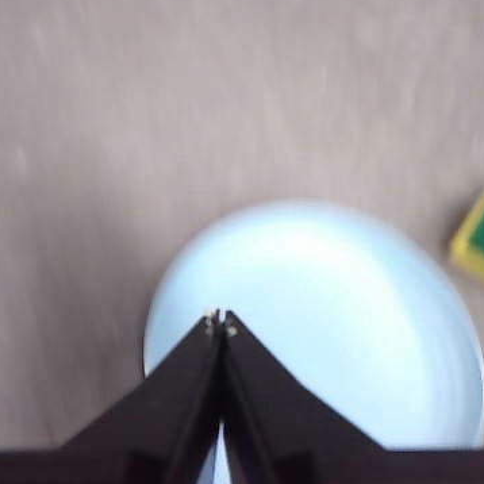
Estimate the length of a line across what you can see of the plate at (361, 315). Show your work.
Actual size ≈ 20.8 cm
Edges: (171, 267), (483, 364)
Size in the image = √((483 - 171)² + (364 - 267)²) = 327 px
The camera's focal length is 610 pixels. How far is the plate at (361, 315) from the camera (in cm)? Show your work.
Depth = focal length × actual size / size in the image = 610 × 20.8 / 327 = 38.8 cm
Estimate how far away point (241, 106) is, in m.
0.508
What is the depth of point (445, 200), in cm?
46.5
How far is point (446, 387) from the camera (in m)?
0.384
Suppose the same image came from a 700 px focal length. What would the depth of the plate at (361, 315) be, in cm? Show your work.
Depth = focal length × actual size / size in the image = 700 × 20.8 / 327 = 44.5 cm
